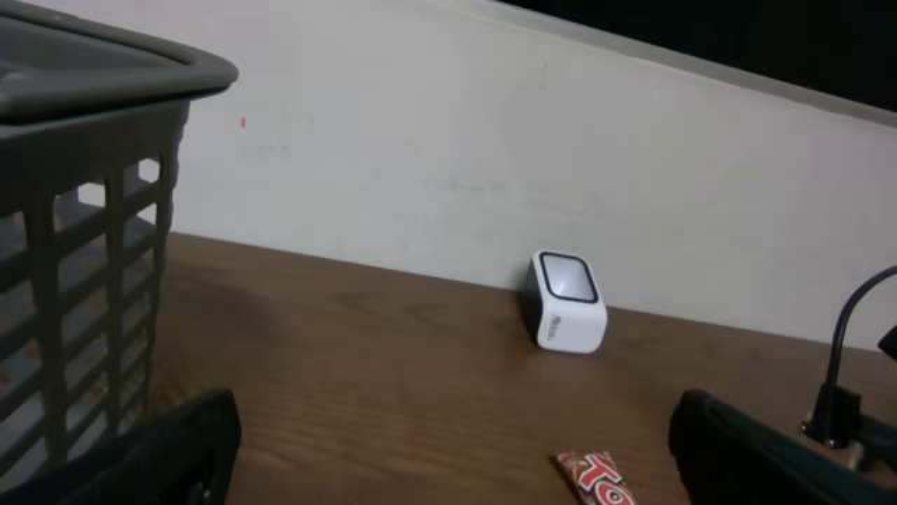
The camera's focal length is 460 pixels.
Report fingertip-to-red candy bar range.
338 mm
